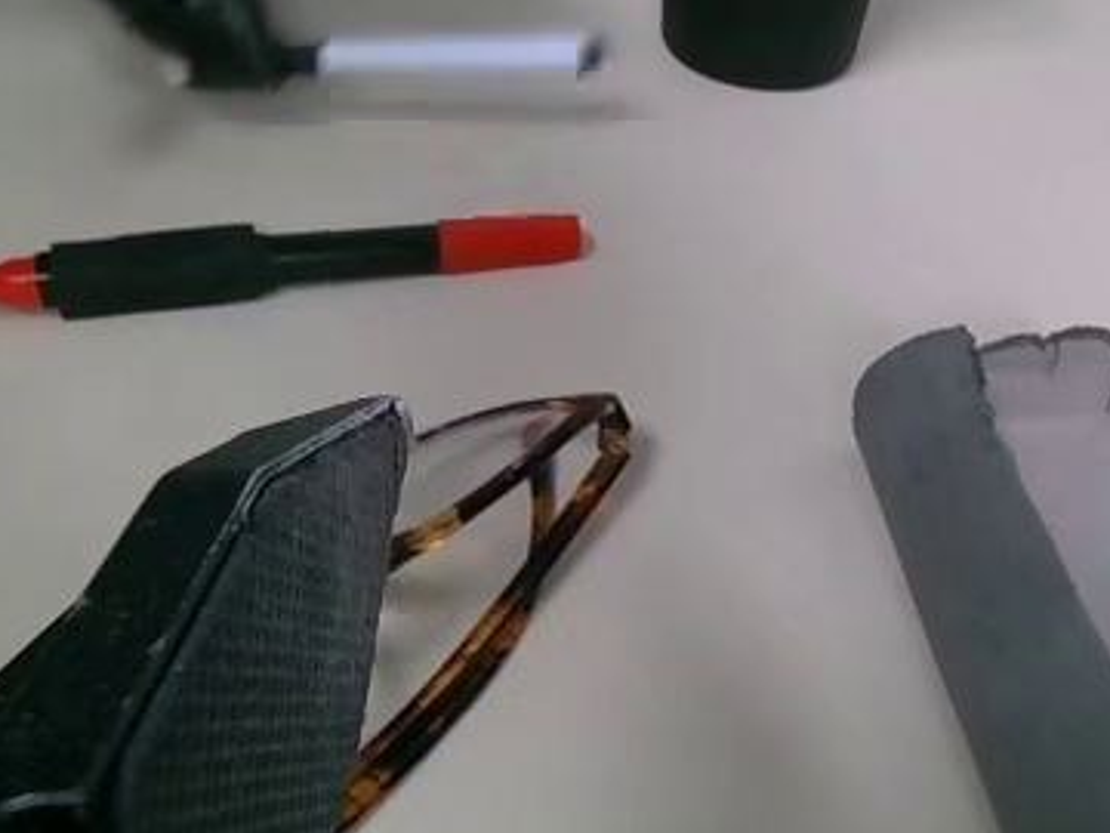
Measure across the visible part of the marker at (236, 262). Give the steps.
Physical size ≈ 1.6 cm
Edges: (233, 228), (241, 301)
Size in the image = √((241 - 233)² + (301 - 228)²) = 73 px
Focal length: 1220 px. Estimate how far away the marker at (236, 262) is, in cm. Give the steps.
Distance = focal length × physical size / size in the image = 1220 × 1.6 / 73 = 26.7 cm
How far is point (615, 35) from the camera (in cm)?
37.3
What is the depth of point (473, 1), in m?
0.382
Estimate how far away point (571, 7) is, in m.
0.386
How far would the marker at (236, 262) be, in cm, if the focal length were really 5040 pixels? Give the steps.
Distance = focal length × physical size / size in the image = 5040 × 1.6 / 73 = 110.5 cm
